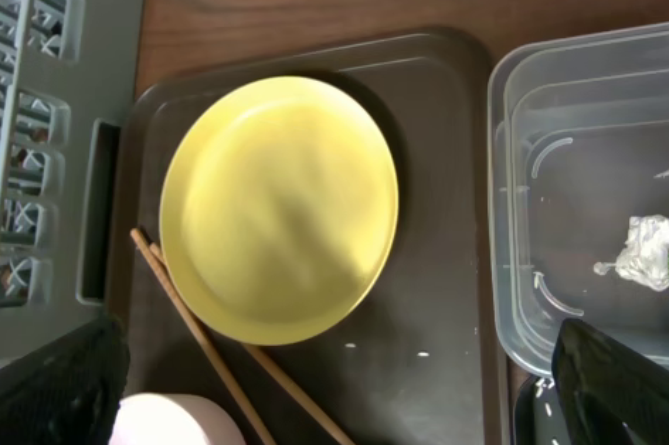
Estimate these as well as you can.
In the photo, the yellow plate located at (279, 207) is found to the left of the gripper.
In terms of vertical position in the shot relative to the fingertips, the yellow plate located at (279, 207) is further up.
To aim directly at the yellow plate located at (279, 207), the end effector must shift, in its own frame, down.
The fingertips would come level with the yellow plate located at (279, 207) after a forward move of 22.6 centimetres.
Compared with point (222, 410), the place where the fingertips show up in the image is higher.
